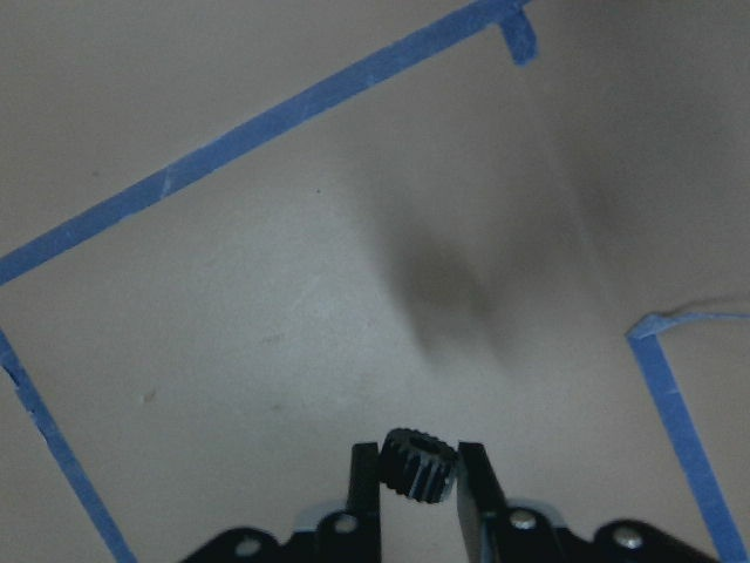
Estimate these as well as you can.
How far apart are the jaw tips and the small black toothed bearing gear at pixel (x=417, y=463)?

1.6 centimeters.

